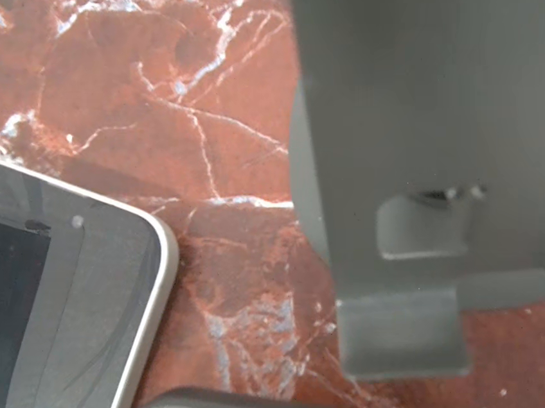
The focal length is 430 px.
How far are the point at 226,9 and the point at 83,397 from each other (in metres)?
0.109

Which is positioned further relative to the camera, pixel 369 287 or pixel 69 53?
pixel 69 53

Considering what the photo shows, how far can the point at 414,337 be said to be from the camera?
0.070m

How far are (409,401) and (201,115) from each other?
0.091m

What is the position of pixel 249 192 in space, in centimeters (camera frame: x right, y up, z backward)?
(-0.6, 0.3, -12.0)

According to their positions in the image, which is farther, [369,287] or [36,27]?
[36,27]

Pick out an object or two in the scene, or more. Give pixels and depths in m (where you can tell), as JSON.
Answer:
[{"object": "empty grey phone stand", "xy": [529, 106]}, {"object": "white-cased phone", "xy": [15, 346], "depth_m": 0.116}]

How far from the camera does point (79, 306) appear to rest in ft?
0.372

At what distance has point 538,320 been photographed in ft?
0.317

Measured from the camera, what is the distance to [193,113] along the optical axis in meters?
0.130

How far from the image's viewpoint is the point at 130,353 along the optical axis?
0.107m

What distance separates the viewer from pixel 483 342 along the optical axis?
0.322 ft

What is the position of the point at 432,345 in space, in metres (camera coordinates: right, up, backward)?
(0.026, -0.022, -0.069)

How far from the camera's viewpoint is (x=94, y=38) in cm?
14.5

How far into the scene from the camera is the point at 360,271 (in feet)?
0.230

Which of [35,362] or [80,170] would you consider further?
[80,170]

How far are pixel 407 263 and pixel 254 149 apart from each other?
6.5cm

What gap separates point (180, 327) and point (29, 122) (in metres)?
0.080
